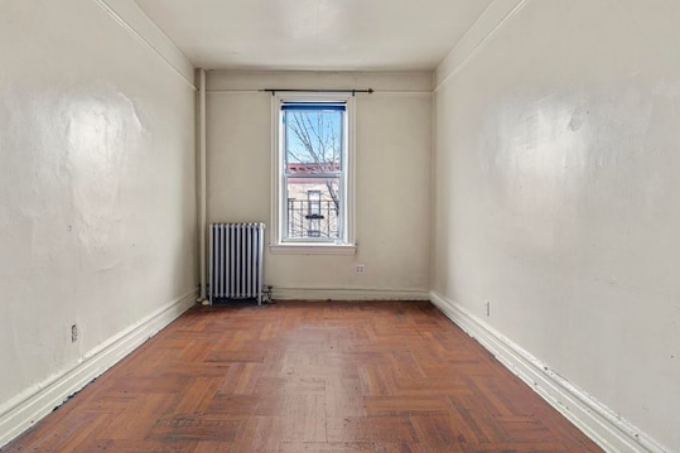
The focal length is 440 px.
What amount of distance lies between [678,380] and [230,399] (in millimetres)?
1918

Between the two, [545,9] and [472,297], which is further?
[472,297]

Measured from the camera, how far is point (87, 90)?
245 cm

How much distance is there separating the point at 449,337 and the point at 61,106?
120 inches

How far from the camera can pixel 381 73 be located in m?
4.80

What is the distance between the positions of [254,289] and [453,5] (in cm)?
317

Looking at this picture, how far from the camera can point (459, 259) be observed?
4.00 meters

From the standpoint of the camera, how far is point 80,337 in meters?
2.41

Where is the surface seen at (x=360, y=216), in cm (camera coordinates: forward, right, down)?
(487, 22, -11)

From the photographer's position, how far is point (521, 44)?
2.74 metres

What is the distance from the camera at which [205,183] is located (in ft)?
15.4

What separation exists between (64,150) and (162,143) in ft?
4.79

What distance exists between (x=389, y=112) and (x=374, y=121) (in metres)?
0.19

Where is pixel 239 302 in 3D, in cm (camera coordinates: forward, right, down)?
(468, -109, 81)

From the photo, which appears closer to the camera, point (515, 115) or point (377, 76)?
point (515, 115)

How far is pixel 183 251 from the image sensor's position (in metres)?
4.25

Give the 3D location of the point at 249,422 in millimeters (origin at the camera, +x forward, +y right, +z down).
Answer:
(2051, -429, 918)

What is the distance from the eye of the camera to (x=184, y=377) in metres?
2.58

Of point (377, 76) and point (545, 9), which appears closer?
point (545, 9)

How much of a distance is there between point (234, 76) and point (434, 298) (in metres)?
3.23

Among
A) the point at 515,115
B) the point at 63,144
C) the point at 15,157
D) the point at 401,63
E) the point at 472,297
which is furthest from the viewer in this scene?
the point at 401,63

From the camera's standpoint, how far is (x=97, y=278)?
2.60 m

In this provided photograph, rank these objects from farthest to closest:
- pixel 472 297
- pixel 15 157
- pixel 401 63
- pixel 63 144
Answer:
pixel 401 63
pixel 472 297
pixel 63 144
pixel 15 157
